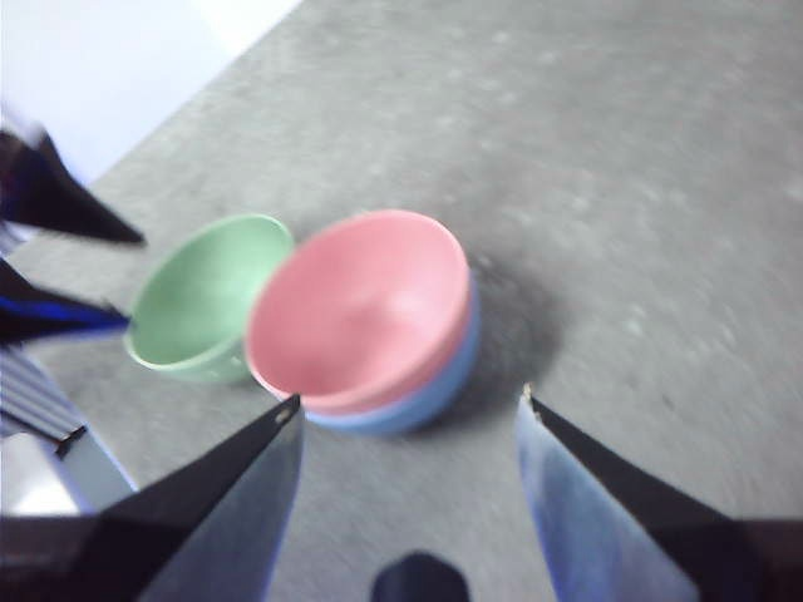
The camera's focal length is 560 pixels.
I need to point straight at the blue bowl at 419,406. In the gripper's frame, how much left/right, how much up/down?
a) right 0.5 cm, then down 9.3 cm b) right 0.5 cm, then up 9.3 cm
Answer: a
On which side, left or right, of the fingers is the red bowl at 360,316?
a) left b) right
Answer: a
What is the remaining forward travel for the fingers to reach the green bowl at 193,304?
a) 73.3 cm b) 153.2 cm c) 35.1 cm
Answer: c
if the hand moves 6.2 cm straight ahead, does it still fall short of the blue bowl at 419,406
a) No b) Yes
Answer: b
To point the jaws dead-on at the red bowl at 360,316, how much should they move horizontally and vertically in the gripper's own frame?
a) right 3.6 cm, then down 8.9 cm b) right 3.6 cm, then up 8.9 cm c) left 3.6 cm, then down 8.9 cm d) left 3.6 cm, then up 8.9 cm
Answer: c
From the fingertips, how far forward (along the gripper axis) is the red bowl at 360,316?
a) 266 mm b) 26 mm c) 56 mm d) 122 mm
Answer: a
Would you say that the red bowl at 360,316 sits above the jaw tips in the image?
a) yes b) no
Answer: a
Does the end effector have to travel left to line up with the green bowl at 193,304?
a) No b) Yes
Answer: b
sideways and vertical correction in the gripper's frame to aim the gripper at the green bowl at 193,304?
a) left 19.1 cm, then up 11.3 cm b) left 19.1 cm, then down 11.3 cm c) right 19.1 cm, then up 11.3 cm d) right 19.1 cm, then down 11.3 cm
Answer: b
